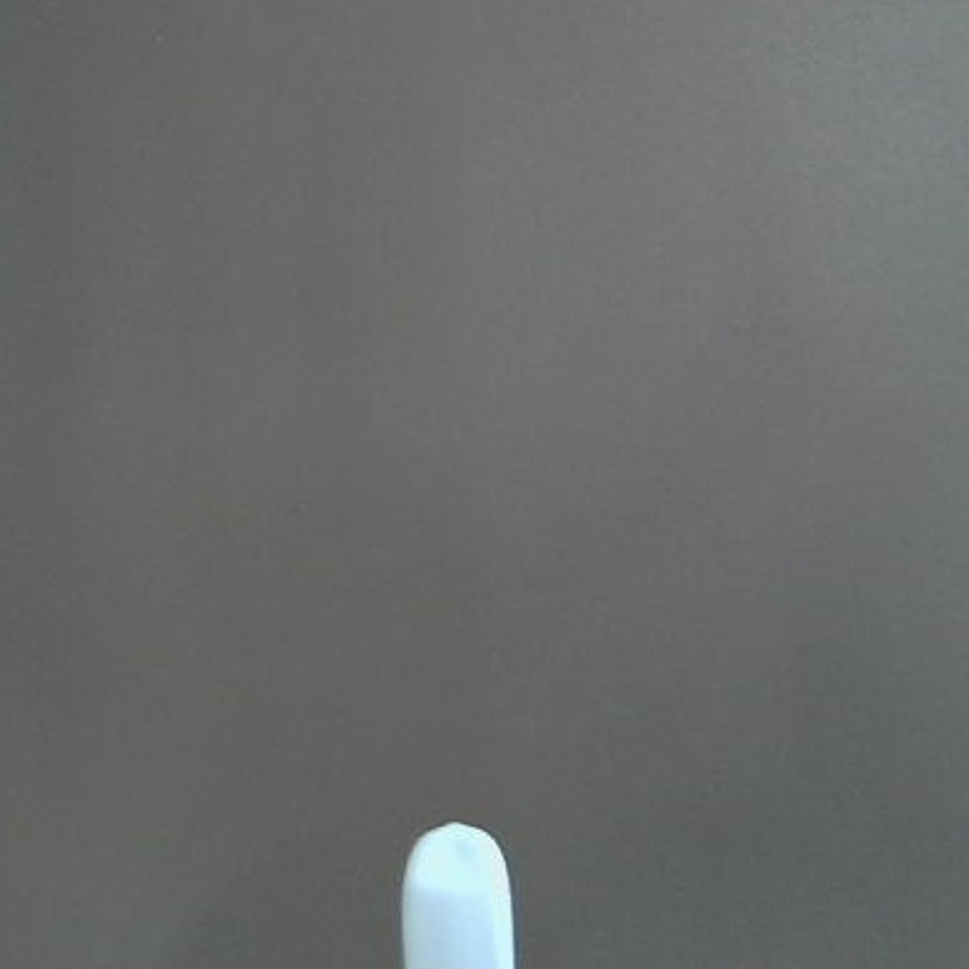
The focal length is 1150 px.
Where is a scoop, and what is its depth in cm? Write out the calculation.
Position in the image: (457, 888)
Endpoints: (404, 957), (511, 951)
Size in pixels = √((511 - 404)² + (957 - 951)²) = 107 px
Physical size ≈ 2.2 cm
Depth = focal length × physical size / size in pixels = 1150 × 2.2 / 107 = 23.6 cm
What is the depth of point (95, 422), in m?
0.288
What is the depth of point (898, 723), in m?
0.231
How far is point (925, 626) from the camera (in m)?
0.234
